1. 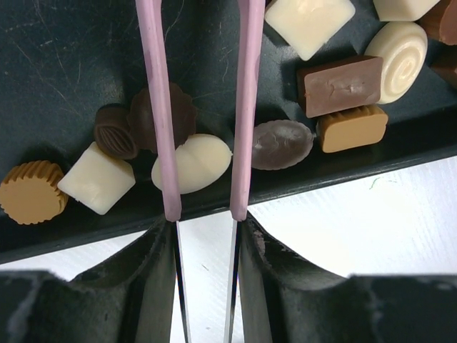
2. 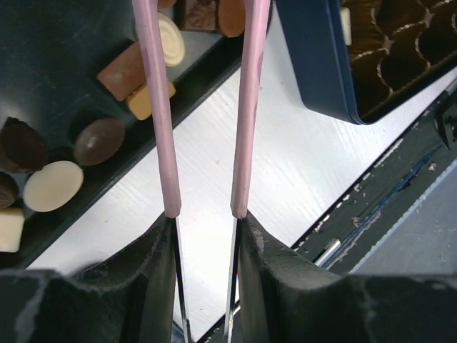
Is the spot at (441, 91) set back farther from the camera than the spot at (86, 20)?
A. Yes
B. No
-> A
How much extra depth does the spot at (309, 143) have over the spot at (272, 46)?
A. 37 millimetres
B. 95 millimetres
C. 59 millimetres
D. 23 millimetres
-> C
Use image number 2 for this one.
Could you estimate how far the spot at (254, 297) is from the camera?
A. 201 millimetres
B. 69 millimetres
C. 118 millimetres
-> B
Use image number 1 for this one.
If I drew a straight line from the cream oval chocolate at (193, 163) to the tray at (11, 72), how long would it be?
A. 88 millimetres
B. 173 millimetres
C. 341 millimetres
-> A
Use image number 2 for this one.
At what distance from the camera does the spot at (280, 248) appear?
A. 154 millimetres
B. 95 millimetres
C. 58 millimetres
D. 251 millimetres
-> B
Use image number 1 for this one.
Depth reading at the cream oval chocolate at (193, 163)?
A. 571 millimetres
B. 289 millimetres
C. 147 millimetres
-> C
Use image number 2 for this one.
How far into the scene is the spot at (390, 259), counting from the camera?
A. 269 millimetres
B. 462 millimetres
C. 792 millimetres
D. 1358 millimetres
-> B
